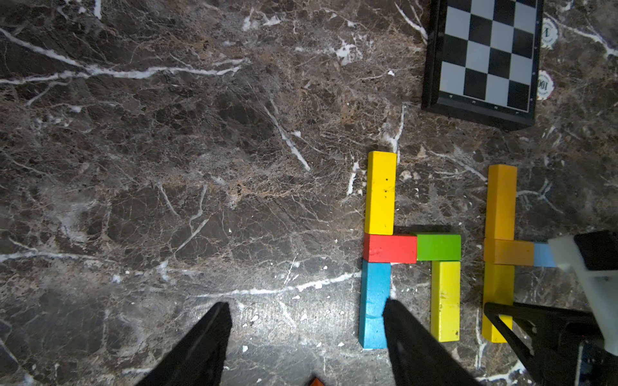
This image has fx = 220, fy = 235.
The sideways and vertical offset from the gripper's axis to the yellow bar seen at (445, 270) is 0.17 m right and 0.11 m down.
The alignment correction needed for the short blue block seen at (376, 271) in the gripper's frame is 0.08 m right and 0.10 m down.
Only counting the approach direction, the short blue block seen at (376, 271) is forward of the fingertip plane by 0.12 m.
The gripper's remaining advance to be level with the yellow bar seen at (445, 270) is 0.13 m.
